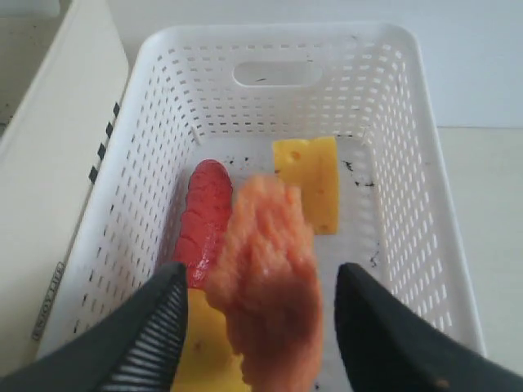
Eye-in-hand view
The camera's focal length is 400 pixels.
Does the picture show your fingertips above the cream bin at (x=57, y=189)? No.
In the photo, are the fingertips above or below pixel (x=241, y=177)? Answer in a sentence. In the photo, the fingertips are below pixel (x=241, y=177).
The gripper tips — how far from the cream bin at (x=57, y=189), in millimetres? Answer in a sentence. From the end effector fingertips to the cream bin at (x=57, y=189) it is 82 mm.
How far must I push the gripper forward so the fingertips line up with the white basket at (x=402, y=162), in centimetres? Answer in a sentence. For the fingertips to be even with the white basket at (x=402, y=162), the arm must advance 9.0 cm.
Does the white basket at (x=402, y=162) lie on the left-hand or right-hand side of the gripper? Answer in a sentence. To line up with the white basket at (x=402, y=162), the gripper must shift right.
